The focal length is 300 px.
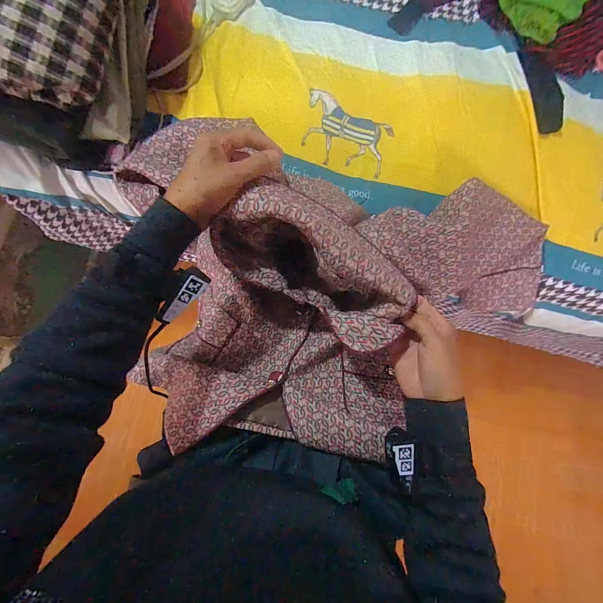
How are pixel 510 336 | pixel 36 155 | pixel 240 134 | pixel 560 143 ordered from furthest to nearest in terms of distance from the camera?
pixel 510 336
pixel 560 143
pixel 36 155
pixel 240 134

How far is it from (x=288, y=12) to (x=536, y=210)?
60.5 cm

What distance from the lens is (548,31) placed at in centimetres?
52.8

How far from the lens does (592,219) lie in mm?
545

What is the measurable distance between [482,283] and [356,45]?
520mm

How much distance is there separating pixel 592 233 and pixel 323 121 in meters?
0.53

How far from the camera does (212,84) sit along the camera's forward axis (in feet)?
1.74

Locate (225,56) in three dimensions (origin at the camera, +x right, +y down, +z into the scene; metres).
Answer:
(-0.140, -0.449, 0.543)

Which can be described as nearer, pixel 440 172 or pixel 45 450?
pixel 45 450

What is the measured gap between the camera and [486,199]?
1.454ft

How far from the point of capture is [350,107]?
1.775ft

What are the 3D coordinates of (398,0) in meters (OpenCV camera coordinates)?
(0.191, -0.596, 0.588)

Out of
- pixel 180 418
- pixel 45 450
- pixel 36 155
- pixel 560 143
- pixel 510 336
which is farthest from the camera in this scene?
pixel 510 336

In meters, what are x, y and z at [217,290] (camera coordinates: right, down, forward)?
(-0.137, -0.017, 0.485)

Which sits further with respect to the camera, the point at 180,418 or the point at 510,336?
the point at 510,336

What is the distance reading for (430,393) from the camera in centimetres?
34.4

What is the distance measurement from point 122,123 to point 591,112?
828mm

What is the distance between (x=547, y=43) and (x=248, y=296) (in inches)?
27.59

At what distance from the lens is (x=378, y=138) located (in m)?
0.54

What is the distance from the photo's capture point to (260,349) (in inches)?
18.32

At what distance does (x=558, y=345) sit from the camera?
0.85 meters

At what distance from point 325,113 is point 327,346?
414 millimetres

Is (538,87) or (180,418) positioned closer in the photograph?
(180,418)
